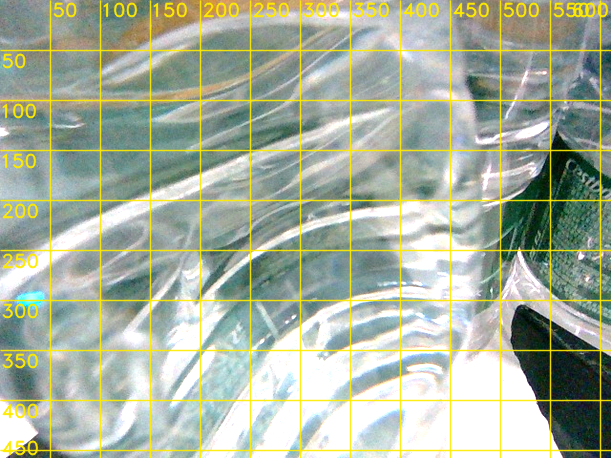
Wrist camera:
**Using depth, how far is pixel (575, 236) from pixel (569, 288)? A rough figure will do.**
2 centimetres.

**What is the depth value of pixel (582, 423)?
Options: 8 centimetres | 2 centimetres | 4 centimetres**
8 centimetres

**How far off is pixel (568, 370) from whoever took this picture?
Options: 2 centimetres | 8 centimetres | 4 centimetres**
8 centimetres

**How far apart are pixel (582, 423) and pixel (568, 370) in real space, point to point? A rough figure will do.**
1 centimetre.

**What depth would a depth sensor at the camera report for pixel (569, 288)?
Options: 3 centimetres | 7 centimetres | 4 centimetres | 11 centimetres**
11 centimetres

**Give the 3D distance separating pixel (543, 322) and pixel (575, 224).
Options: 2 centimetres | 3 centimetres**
3 centimetres

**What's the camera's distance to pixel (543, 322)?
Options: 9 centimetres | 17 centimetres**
9 centimetres

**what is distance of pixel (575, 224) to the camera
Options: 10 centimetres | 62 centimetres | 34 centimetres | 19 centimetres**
10 centimetres

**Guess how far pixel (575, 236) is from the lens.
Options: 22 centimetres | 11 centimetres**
11 centimetres

